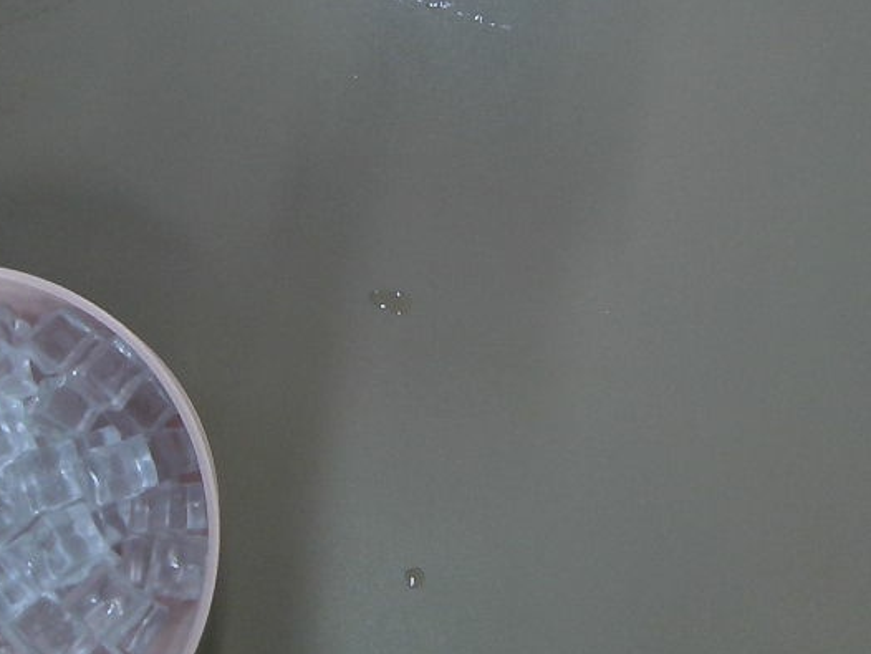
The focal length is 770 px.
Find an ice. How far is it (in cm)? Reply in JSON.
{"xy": [121, 469], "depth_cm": 31.3}
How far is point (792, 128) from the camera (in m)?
0.400
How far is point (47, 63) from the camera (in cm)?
38.2
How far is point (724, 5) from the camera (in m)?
0.404
